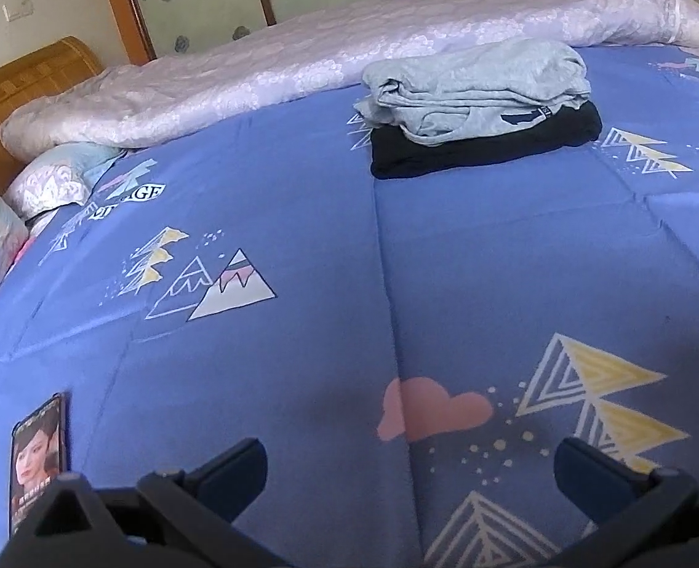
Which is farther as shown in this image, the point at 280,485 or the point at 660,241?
the point at 660,241

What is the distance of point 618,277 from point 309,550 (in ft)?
0.909

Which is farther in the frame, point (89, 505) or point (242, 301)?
point (242, 301)

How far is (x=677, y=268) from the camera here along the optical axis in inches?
11.22

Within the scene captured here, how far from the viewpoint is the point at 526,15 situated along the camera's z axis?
2.545ft

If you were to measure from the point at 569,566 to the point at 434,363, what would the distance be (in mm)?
233

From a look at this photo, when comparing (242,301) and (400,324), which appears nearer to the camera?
(400,324)

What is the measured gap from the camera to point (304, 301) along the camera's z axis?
0.375 meters

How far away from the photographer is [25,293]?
593 millimetres

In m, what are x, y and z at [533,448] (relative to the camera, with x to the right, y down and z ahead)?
(0.095, 0.085, 0.216)

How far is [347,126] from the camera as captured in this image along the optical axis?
676 millimetres

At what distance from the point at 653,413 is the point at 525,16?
86.4 cm

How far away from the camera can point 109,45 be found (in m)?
1.884

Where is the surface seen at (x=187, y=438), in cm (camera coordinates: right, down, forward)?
(-11.6, 10.4, 29.6)

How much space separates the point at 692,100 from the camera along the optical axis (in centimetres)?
51.9

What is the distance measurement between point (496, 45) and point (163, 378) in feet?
1.654

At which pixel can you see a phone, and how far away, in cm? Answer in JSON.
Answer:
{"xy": [39, 458], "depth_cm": 30.6}

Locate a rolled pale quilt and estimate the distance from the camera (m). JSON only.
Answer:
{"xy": [344, 49], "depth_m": 0.865}

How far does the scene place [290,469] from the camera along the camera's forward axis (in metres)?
0.255

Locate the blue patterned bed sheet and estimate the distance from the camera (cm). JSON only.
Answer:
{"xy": [295, 203], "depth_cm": 52.1}
